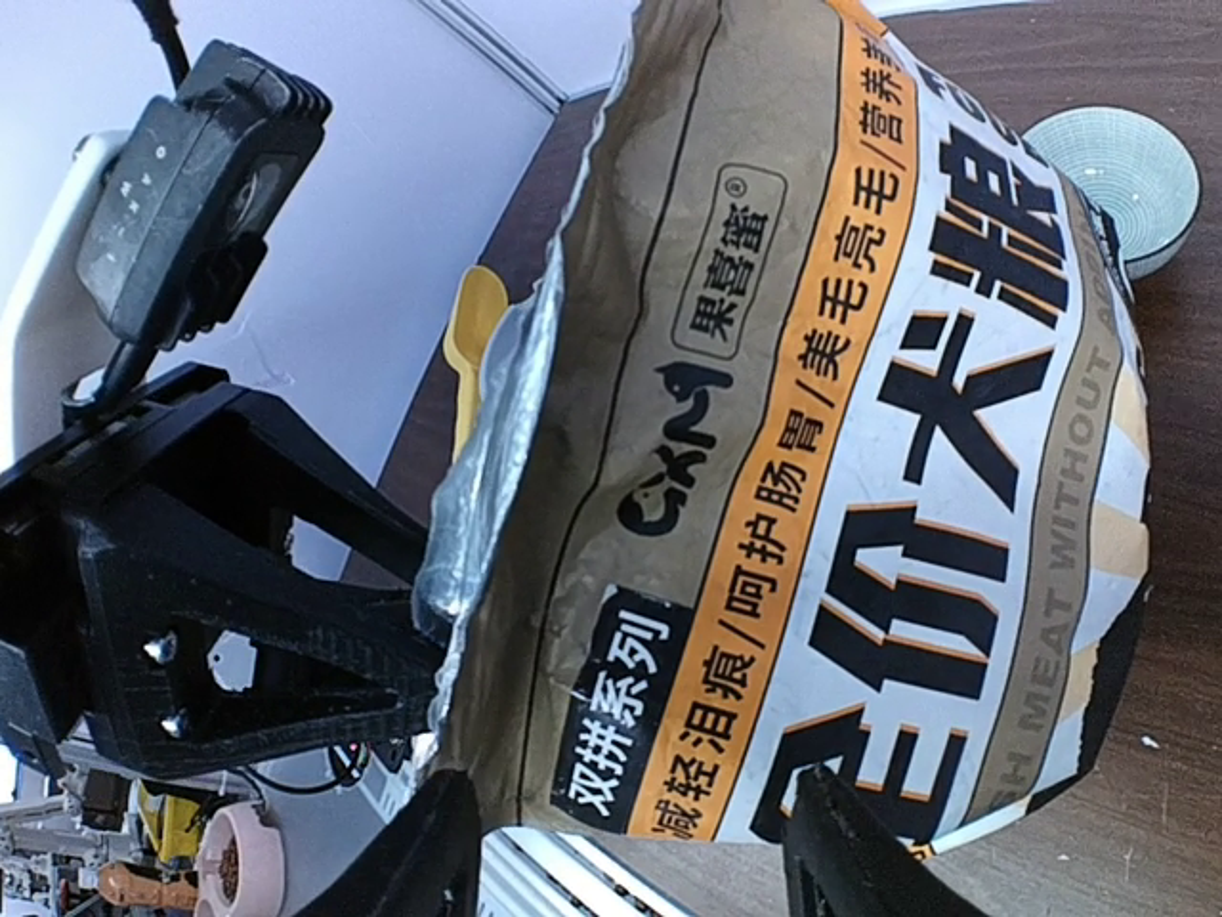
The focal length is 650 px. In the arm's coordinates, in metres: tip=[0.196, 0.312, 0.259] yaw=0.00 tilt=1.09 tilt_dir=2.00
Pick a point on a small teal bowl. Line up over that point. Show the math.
Small teal bowl: at (1117, 153)
Going straight down, the gripper lands at: (768, 792)
Gap right in the picture ~ 0.191 m
Gap up in the picture ~ 0.269 m
Picture right, in the arm's axes = (cos(yaw), sin(yaw)) = (cos(0.00), sin(0.00)) = (1.000, 0.000)
Picture up, in the arm's axes = (-sin(yaw), cos(yaw)) = (0.000, 1.000)
Move = gap right * picture right + gap up * picture up = 0.191 * (1.000, 0.000) + 0.269 * (0.000, 1.000) = (0.191, 0.269) m
New position = tip + move = (0.196, 0.312) + (0.191, 0.269) = (0.387, 0.581) m
Length of the move = sqrt(0.191**2 + 0.269**2) = 0.330 m
Lined up before the move (within 0.02 m)? 0.330 >= 0.02, so no
